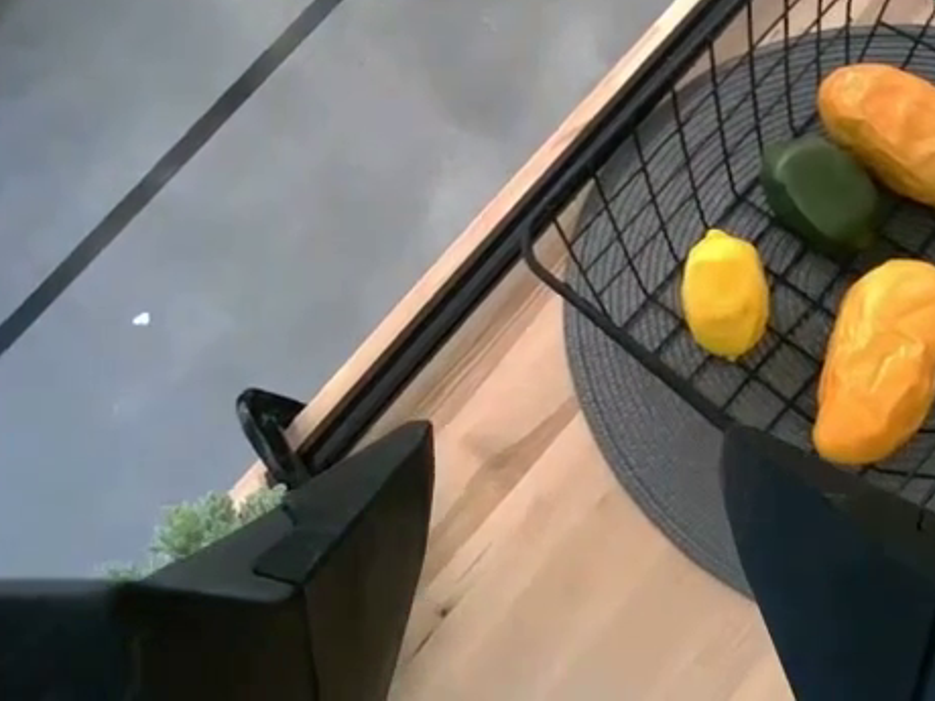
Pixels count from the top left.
If the left half of the photo were blacked out, could you still see the green fruit at (818, 185)? Format: JSON
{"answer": "yes"}
With a left-right mirroring error, which side of the gripper would the green fruit at (818, 185) show up on in the camera image, right or left? Format: JSON
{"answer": "left"}
